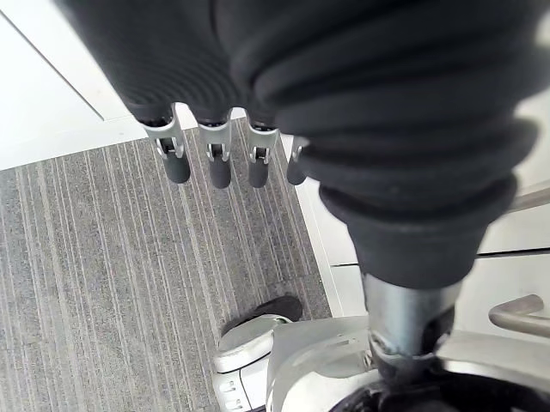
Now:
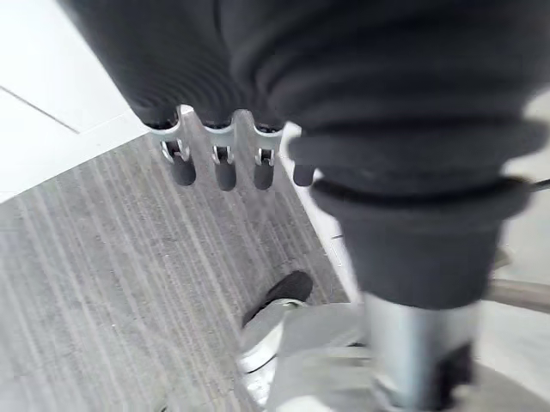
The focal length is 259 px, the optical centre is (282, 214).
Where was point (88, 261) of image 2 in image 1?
[77, 247]
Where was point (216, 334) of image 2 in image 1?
[197, 345]
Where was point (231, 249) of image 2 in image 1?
[229, 260]
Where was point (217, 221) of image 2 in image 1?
[221, 230]
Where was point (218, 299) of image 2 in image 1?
[206, 308]
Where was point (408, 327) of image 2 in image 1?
moved
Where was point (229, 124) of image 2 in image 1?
on the gripper
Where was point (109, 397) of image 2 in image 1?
[67, 398]
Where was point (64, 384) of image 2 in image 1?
[19, 376]
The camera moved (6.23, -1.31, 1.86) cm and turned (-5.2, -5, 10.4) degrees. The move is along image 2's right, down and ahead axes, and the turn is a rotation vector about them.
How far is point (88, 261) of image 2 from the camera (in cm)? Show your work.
Match in image 1: (77, 247)
Lens distortion: small
Corrected for the turn = (77, 247) rotated by (5.2, 5, -10.4) degrees = (120, 254)
Shift in x = 120 - 88 = 32 px
Pixels from centre = 120 - 282 = -162 px
Depth = (focal length × move right - pixels from centre × move ahead) / shift = (259 × 6.23 - (-162) × 1.86) / 32 = (1613.57 - (-301.32)) / 32 = 1914.89 / 32 = 59.8 cm
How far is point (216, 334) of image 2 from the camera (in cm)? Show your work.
Match in image 1: (197, 345)
Lens distortion: small
Corrected for the turn = (197, 345) rotated by (5.2, 5, -10.4) degrees = (245, 325)
Shift in x = 245 - 216 = 29 px
Pixels from centre = 245 - 282 = -37 px
Depth = (focal length × move right - pixels from centre × move ahead) / shift = (259 × 6.23 - (-37) × 1.86) / 29 = (1613.57 - (-68.82)) / 29 = 1682.39 / 29 = 58.0 cm
